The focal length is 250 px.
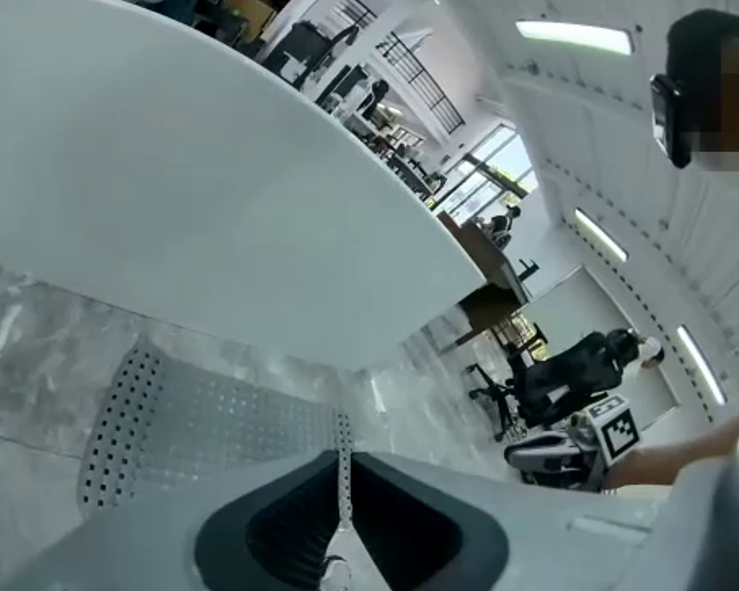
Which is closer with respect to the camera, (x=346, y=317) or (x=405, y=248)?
(x=405, y=248)

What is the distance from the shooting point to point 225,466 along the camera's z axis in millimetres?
395

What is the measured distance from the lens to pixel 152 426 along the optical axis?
0.34m

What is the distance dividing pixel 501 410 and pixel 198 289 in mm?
2162

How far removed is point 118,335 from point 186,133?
0.46 metres

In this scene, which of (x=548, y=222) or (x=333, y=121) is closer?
(x=333, y=121)

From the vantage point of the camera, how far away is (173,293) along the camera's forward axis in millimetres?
456

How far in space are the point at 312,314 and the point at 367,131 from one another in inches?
122.35

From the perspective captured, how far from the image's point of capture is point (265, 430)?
51.9 cm

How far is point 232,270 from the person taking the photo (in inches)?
18.31

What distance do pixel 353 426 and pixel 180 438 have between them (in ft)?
1.74

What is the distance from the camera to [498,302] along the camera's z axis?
7.150ft

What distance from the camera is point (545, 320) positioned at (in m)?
4.73

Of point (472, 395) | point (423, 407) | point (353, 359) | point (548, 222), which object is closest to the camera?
point (353, 359)

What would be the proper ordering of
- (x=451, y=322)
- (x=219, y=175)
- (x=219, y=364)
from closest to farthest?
(x=219, y=175)
(x=219, y=364)
(x=451, y=322)

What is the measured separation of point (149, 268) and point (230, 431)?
15.75 inches

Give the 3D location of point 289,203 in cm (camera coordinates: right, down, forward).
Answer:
(-13.4, -16.1, 40.5)

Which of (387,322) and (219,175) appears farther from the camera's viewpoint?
(387,322)

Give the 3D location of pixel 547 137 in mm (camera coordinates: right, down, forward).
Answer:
(2964, -2700, 3395)

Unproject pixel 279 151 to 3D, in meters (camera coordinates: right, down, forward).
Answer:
(-0.131, -0.223, 0.340)

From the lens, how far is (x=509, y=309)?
2.09 meters

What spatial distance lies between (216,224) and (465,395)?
184.0 cm

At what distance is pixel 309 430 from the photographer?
2.006 ft
